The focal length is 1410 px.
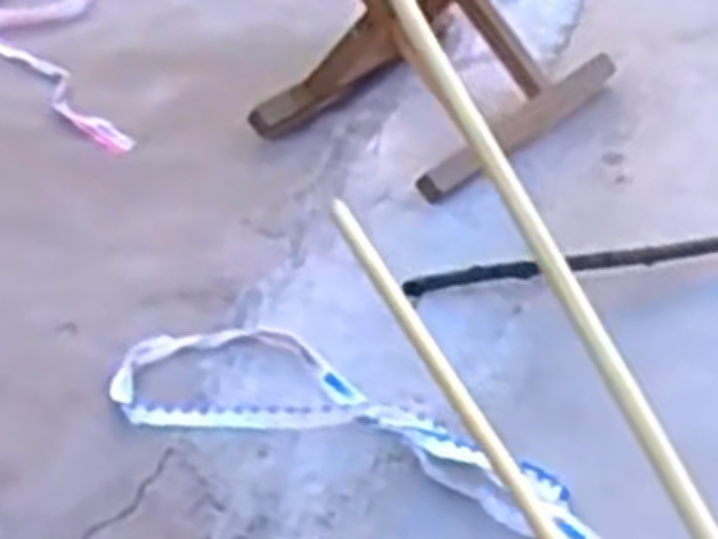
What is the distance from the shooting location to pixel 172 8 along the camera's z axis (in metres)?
1.744

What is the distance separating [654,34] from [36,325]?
0.722 meters

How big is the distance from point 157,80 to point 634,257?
0.662m

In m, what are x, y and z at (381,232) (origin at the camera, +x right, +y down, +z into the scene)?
(0.022, -0.034, 1.332)

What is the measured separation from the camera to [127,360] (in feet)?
4.038

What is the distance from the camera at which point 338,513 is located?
1.070 metres

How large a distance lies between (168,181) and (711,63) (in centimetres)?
58.0

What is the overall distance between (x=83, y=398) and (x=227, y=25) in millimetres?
644

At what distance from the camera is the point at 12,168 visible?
151.1cm

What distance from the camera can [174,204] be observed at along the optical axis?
1434 millimetres

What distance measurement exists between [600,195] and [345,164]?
26.0cm

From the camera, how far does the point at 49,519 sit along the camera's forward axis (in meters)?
1.101

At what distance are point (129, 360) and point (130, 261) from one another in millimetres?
173

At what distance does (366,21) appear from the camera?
55.97 inches

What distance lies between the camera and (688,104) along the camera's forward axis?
1421mm

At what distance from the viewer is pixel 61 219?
1.442 meters

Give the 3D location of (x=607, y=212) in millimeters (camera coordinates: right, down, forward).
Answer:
(233, -54, 1307)

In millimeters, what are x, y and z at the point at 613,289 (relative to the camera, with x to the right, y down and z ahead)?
(217, 17, 1187)
